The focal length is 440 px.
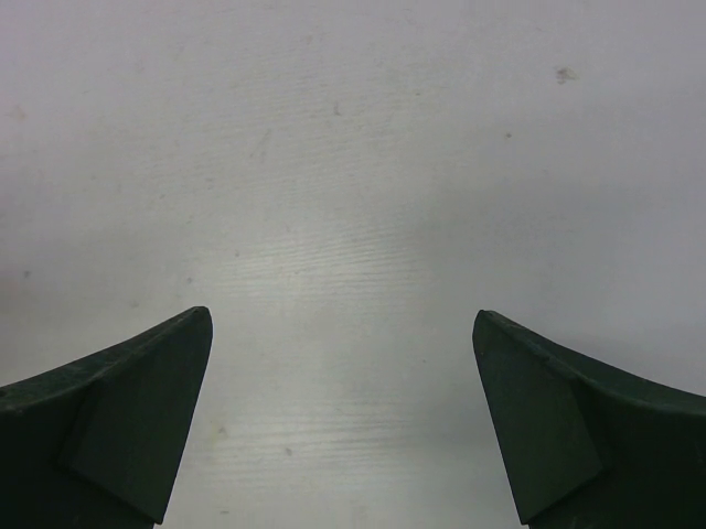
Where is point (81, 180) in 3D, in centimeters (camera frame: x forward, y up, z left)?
(31.8, 6.1, 19.9)

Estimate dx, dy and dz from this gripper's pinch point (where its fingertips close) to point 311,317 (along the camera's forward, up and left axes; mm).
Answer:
(127, -16, 22)

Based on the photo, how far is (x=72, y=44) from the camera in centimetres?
33.2

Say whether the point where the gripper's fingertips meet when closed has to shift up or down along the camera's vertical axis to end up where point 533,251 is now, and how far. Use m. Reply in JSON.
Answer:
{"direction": "up", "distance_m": 0.025}

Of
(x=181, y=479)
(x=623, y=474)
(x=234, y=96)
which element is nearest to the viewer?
(x=623, y=474)

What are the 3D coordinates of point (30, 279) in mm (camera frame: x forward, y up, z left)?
(316, -12, 236)

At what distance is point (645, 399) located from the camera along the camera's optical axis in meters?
0.072

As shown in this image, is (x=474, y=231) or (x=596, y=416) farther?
(x=474, y=231)

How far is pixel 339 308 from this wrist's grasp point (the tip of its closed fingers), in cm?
12.5

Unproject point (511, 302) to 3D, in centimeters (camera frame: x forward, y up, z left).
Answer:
(25.7, -2.3, -9.5)

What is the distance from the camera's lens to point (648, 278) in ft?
0.805

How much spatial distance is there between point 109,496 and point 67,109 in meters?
0.336

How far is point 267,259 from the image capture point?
0.938 ft

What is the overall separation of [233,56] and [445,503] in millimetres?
324

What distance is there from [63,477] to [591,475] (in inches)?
3.61

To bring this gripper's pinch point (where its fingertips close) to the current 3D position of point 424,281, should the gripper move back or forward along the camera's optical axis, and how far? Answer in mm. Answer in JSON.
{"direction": "forward", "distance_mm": 118}

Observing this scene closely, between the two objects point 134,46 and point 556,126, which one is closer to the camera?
point 556,126

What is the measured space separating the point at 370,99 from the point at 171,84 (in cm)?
14.7

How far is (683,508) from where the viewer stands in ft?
0.201

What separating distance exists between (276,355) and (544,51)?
0.841 ft

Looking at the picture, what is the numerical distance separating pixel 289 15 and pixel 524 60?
0.163 metres

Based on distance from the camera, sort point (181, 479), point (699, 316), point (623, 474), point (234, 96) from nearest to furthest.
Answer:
point (623, 474)
point (699, 316)
point (181, 479)
point (234, 96)

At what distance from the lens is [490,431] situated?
251 mm

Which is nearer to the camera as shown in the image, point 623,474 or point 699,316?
point 623,474

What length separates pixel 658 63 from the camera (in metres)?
0.258

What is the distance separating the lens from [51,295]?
311mm

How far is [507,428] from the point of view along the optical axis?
118 millimetres
